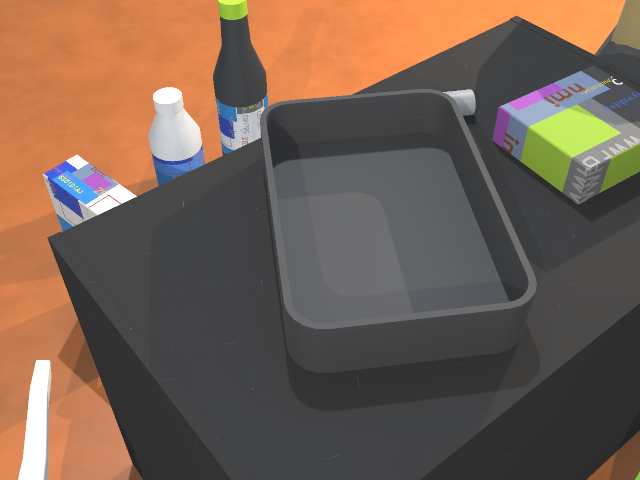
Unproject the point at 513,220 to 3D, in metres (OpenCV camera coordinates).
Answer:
(0.121, -0.012, 0.471)

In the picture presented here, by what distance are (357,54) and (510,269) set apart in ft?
2.55

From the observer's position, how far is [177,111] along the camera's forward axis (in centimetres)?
78.2

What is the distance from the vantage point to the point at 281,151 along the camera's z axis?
1.695 ft

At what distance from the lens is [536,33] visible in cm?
62.9

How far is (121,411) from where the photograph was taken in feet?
1.84

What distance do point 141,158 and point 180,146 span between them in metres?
0.18

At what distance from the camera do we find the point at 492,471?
0.43 meters

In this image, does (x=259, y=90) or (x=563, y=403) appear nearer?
(x=563, y=403)

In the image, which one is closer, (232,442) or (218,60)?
(232,442)

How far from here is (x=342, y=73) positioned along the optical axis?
1.10 meters

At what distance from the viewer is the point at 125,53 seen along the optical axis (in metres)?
1.14

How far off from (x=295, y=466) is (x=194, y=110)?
0.76 m

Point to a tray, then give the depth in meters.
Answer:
[389, 233], 0.460 meters

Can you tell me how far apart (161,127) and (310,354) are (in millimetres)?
473

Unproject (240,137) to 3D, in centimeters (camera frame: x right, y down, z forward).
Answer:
(-9.2, -11.9, 87.3)

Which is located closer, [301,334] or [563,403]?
[301,334]

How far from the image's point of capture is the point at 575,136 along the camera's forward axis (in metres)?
0.48
